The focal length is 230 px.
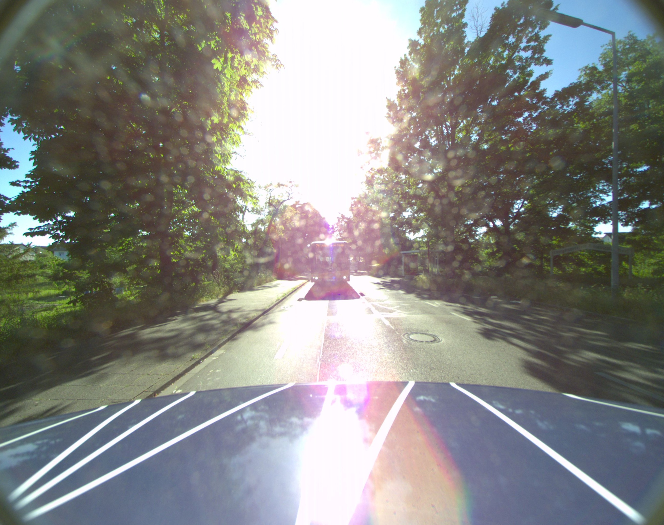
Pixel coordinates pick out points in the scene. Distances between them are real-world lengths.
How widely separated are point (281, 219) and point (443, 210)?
17898mm

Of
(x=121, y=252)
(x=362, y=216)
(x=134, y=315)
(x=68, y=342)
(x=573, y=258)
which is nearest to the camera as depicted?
(x=68, y=342)

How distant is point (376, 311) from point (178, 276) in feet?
26.7

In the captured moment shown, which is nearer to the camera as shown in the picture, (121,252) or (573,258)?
(121,252)

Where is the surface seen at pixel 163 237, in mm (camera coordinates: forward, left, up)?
(9130, 6664, 1080)

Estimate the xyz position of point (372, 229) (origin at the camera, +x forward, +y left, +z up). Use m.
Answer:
(26.61, -4.51, 4.06)

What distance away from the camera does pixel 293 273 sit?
2961 cm

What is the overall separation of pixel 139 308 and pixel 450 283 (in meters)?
12.8

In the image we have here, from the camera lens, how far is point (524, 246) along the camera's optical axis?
814 inches

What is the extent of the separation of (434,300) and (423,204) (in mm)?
16903

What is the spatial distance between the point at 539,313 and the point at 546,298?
113 cm

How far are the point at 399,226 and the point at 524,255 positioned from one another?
11.3 meters

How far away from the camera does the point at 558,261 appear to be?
19.5 metres

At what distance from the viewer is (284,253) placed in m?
39.3

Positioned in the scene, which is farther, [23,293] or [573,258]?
[573,258]

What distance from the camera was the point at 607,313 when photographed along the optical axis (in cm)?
617

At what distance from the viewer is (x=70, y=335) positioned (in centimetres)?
468

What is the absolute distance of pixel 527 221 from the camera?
19.3 meters

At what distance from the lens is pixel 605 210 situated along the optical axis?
1106 centimetres

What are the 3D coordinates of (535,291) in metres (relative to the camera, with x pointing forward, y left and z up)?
(8.98, -7.78, -1.02)

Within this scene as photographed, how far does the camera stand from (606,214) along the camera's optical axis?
10.6 metres

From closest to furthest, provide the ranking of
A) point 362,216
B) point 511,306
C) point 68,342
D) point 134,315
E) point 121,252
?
point 68,342 < point 134,315 < point 511,306 < point 121,252 < point 362,216

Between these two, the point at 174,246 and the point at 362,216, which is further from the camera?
the point at 362,216
